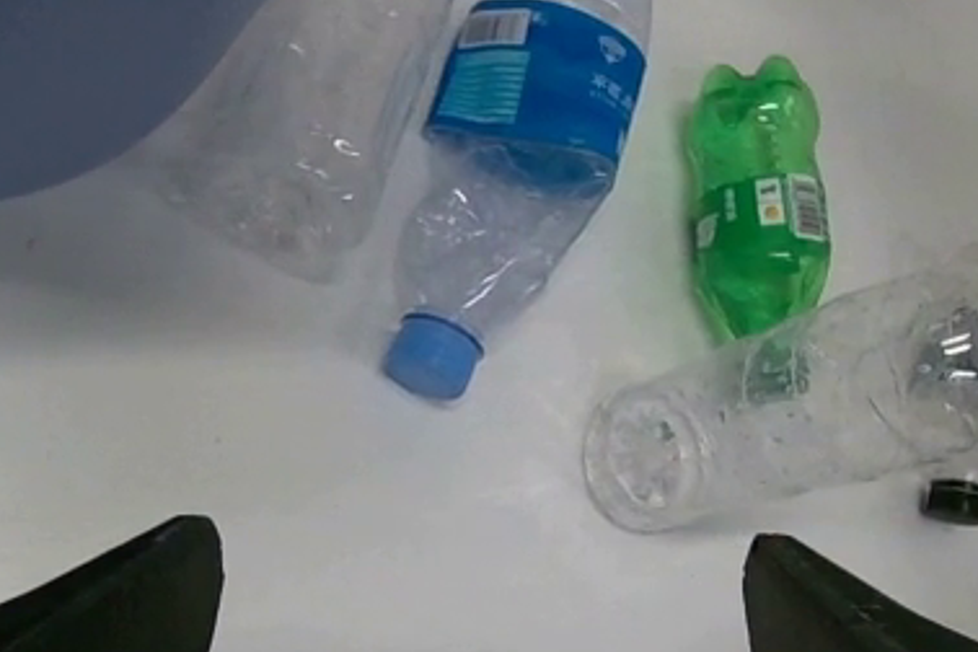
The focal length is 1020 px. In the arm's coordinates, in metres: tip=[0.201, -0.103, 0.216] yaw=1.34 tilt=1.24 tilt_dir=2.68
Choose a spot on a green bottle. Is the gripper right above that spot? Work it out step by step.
Green bottle: pixel (761, 213)
Spot straight below the gripper: (135, 638)
Offset right in the picture ≈ 0.234 m
Offset up in the picture ≈ 0.194 m
Picture right, in the arm's axes = (cos(yaw), sin(yaw)) = (cos(1.34), sin(1.34)) = (0.229, 0.973)
Picture up, in the arm's axes = (-sin(yaw), cos(yaw)) = (-0.973, 0.229)
Move = offset right × picture right + offset up × picture up = 0.234 × (0.229, 0.973) + 0.194 × (-0.973, 0.229) = (-0.135, 0.272) m
Target = tip + move = (0.201, -0.103) + (-0.135, 0.272) = (0.066, 0.169) m
Distance to move = √((-0.135)² + 0.272²) = 0.304 m
Lined up (within 0.02 m)? 0.304 ≥ 0.02, so no
